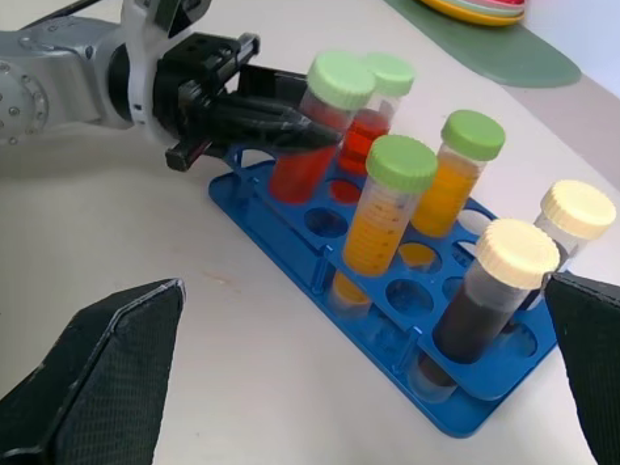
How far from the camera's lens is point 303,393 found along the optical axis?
0.898ft

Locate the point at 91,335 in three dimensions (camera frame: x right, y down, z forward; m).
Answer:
(-0.030, 0.014, 0.071)

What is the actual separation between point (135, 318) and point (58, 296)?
238 millimetres

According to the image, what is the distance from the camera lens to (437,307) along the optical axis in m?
0.282

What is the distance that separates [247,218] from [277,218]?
0.031m

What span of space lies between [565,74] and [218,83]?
1.927 ft

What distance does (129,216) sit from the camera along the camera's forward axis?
343 mm

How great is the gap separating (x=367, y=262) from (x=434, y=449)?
105 mm

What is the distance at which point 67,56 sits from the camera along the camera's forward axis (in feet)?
0.935

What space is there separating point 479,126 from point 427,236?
0.073 metres

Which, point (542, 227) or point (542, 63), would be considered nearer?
point (542, 227)

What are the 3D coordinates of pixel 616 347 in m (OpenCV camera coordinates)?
(0.046, 0.017, 0.076)

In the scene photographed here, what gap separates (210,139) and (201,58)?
0.044 meters

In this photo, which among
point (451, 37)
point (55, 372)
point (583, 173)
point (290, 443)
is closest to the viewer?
point (55, 372)

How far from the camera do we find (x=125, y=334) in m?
0.074

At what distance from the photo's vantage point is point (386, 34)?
0.676 meters

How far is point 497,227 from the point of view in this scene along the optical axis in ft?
0.752

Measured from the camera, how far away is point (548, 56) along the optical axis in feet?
2.420

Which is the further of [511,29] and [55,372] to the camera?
[511,29]

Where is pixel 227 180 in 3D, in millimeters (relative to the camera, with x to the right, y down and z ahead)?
(-58, -37, 373)

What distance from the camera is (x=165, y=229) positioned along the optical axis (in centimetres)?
34.1

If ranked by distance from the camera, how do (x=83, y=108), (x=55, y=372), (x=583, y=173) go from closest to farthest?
1. (x=55, y=372)
2. (x=83, y=108)
3. (x=583, y=173)

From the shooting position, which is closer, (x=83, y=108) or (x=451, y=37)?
(x=83, y=108)
